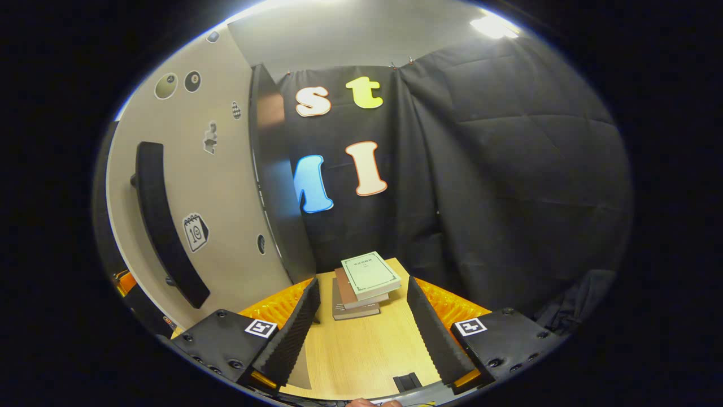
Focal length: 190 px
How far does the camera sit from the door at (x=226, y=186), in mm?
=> Its depth is about 233 mm.
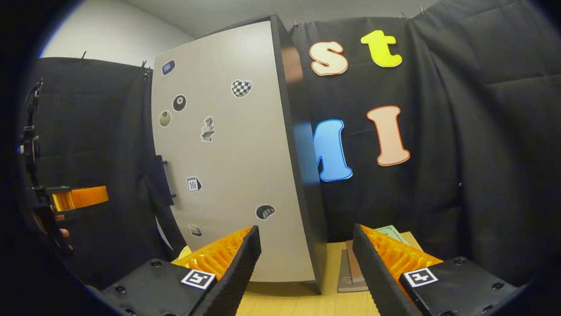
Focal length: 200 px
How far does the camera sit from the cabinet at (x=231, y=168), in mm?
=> Its depth is about 432 mm.
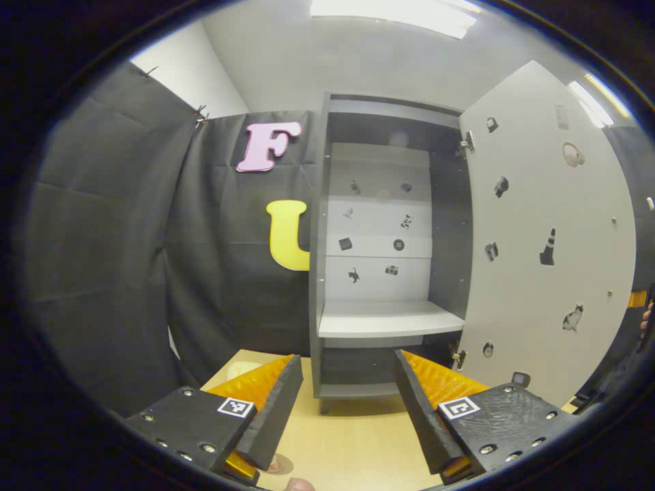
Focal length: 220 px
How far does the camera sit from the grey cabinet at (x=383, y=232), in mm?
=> Its depth is about 730 mm.
